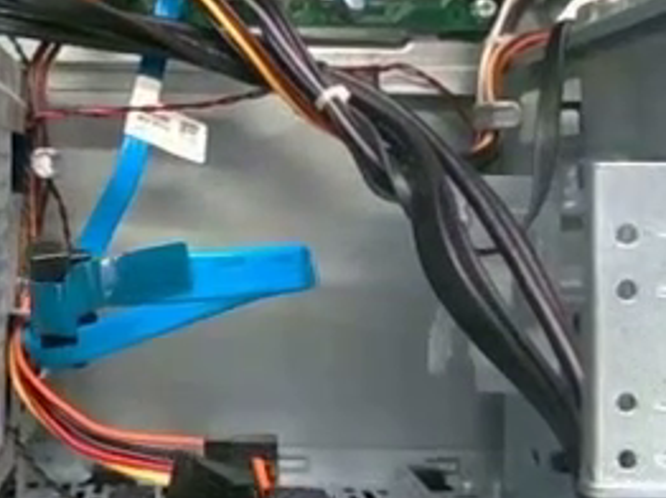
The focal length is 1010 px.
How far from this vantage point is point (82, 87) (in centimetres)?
32.7

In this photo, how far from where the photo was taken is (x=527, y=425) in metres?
0.33

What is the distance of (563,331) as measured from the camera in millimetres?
237

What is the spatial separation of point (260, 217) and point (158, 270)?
11.6 cm

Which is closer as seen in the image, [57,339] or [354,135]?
[57,339]

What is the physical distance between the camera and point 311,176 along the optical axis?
349 mm

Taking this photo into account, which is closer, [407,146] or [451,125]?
[407,146]

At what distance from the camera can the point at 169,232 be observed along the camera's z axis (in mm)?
341

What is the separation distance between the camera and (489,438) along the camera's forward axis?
1.187ft

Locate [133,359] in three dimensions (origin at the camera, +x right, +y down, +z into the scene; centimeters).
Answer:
(-6.8, 3.7, 34.1)

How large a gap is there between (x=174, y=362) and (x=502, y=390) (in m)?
0.11

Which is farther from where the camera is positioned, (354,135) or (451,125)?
(451,125)

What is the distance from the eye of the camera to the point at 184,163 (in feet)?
1.12

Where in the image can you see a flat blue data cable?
(191,278)

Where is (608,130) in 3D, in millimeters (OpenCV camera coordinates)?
(69, -31, 271)

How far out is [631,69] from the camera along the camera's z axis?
25.6 centimetres
